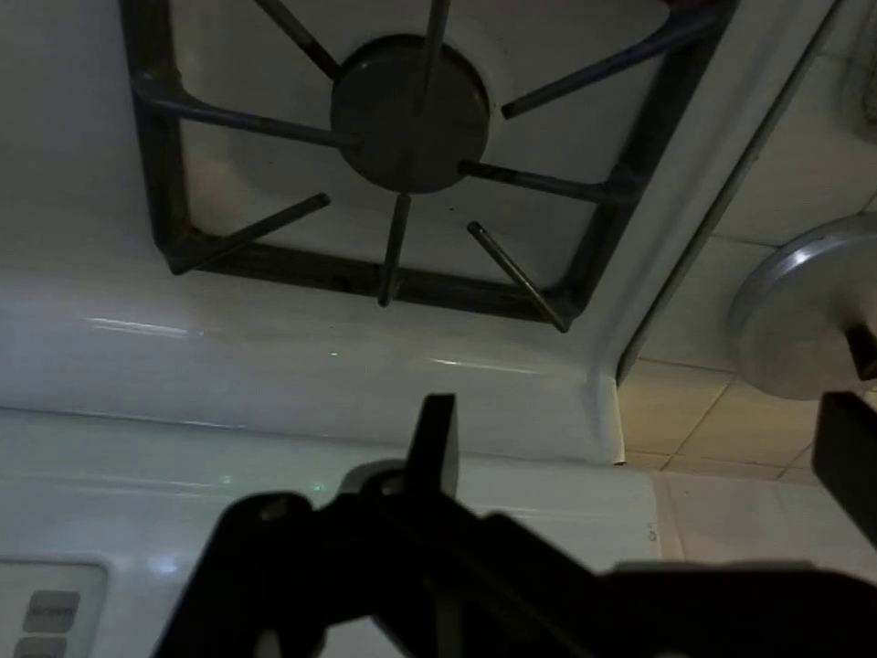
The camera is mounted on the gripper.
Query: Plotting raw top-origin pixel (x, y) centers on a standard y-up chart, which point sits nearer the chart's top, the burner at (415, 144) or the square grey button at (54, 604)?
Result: the square grey button
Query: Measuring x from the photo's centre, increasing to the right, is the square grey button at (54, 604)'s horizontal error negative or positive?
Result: negative
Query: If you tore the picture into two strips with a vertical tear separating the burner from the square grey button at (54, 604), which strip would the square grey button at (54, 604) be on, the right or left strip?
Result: left
